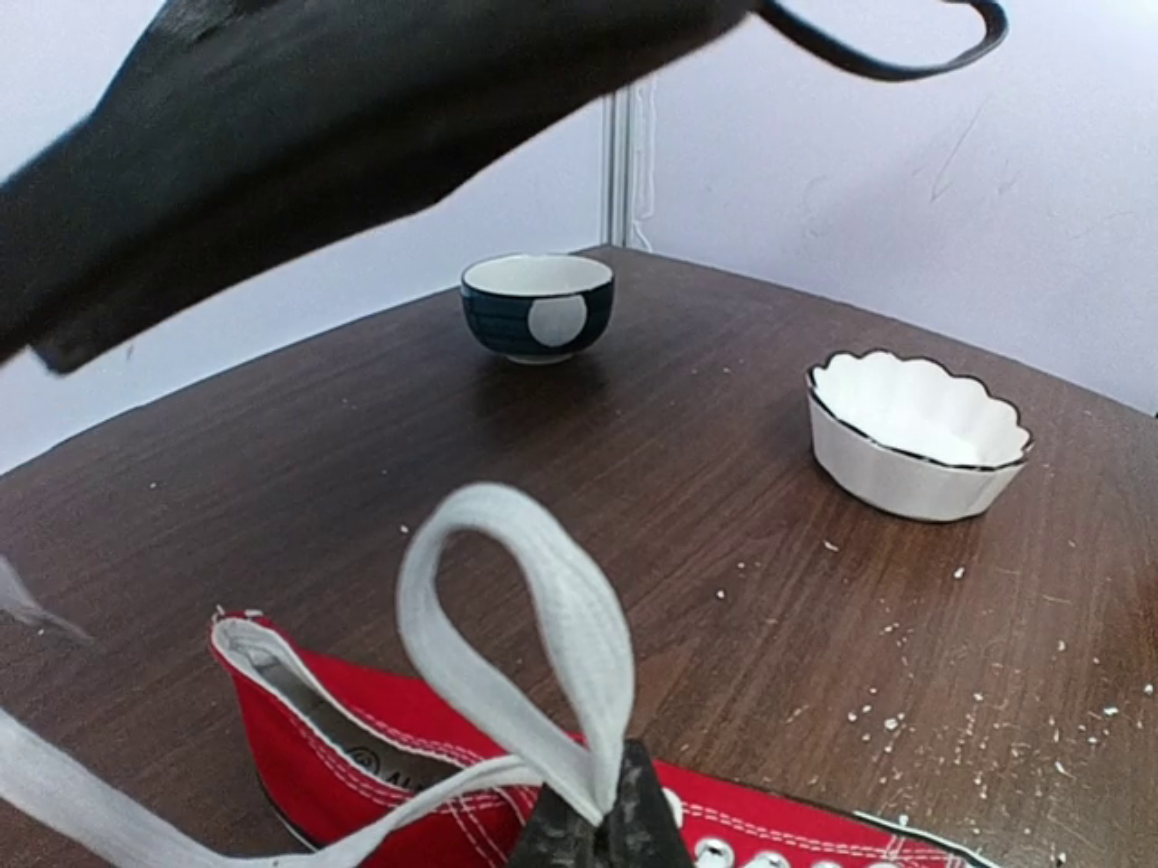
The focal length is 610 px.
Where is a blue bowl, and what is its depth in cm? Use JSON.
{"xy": [536, 308], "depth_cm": 39.0}
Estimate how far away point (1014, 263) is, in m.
0.50
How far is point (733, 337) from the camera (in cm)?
49.8
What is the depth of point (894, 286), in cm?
61.1
